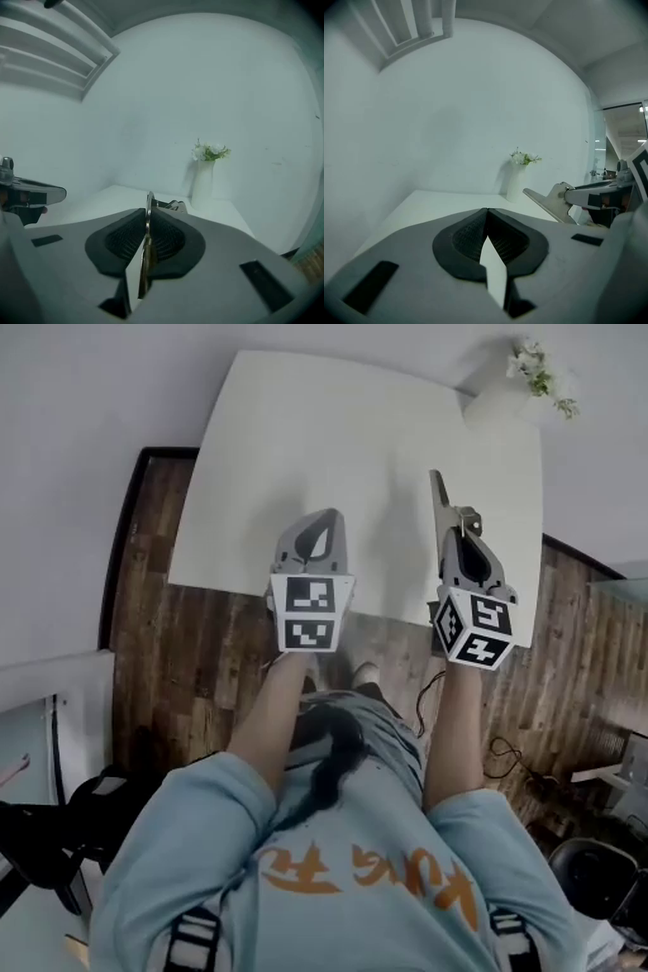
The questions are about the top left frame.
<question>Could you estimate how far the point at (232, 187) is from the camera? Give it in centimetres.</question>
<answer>48.7</answer>
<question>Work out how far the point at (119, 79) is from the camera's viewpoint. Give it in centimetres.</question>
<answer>60.4</answer>
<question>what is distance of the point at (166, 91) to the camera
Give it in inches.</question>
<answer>20.7</answer>
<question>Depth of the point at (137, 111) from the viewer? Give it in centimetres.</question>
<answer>58.9</answer>
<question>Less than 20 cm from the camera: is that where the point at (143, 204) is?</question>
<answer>Nope</answer>
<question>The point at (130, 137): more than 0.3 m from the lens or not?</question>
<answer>Yep</answer>
